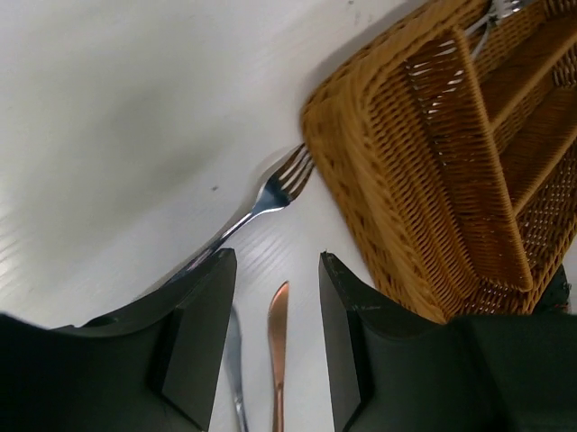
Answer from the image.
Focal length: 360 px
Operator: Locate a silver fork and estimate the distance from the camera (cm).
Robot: <271, 193>, 23.3 centimetres
